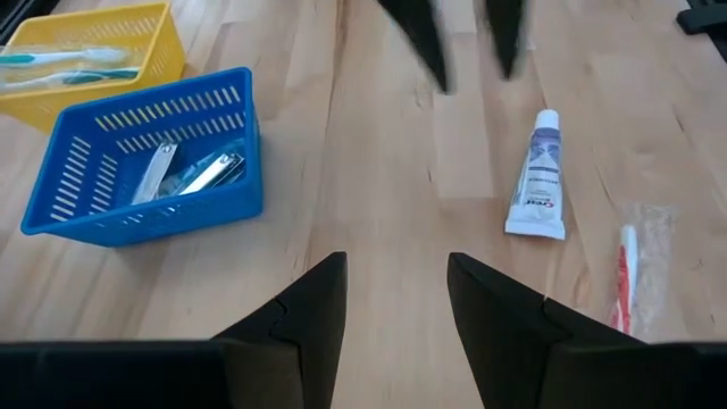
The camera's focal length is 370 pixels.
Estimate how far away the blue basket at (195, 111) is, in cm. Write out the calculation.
Real size ~ 11.4 cm
Opposite edges: (123, 96), (155, 237)
Size in pixels = sqrt((155 - 123)**2 + (237 - 96)**2) = 145 px
Depth = focal length * real size / size in pixels = 370 * 11.4 / 145 = 29.1 cm
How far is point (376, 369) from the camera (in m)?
0.22
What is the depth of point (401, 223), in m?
0.27
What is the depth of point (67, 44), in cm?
34.4
